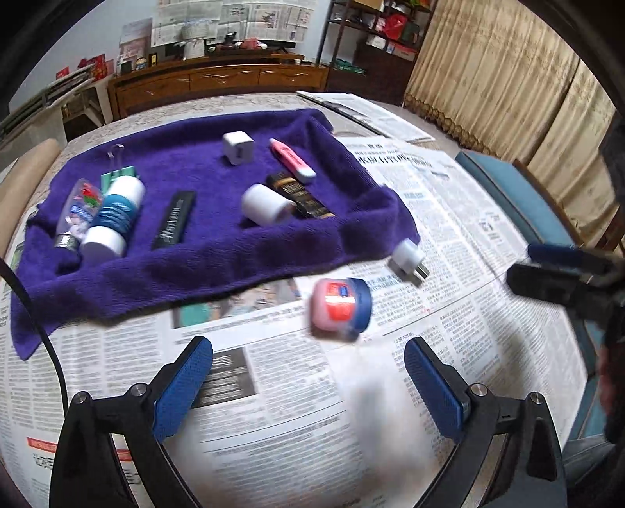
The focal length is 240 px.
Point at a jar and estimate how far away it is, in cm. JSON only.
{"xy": [341, 310], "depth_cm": 13.9}
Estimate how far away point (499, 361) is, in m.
0.16
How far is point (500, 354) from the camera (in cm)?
16.1
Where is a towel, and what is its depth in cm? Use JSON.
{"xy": [219, 254], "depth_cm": 13.1}
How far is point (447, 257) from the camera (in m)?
0.21
